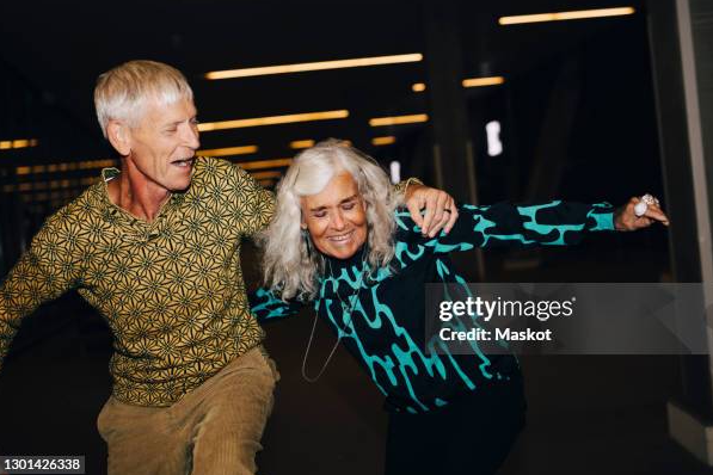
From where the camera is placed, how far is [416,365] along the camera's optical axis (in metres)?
2.26

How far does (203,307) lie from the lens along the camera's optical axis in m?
2.17

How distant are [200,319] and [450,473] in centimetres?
90

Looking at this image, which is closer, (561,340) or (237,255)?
(237,255)

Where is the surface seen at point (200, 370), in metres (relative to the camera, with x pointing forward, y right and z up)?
(2.19, -0.47, -0.40)

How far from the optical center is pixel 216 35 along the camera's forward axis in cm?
1120

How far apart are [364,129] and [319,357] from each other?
12219mm

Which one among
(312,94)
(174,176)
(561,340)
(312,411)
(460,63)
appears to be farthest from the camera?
(312,94)

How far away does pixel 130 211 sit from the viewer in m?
2.21

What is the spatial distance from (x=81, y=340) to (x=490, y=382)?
848 cm

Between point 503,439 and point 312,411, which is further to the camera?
point 312,411

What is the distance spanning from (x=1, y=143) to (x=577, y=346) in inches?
356

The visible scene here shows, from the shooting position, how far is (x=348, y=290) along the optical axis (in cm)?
229

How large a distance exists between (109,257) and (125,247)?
0.05m

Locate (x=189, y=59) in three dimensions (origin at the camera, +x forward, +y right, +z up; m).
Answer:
(12.47, -2.84, 3.03)

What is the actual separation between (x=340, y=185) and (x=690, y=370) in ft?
8.96

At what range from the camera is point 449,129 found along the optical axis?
471 inches

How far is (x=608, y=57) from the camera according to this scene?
15720 mm

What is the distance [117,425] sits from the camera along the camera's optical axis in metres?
2.25

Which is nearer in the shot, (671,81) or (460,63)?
(671,81)

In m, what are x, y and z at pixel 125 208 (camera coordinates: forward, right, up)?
(2.21, -0.69, 0.09)

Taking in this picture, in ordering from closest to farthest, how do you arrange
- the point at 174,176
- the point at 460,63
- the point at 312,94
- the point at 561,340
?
the point at 174,176 → the point at 561,340 → the point at 460,63 → the point at 312,94

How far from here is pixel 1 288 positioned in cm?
220
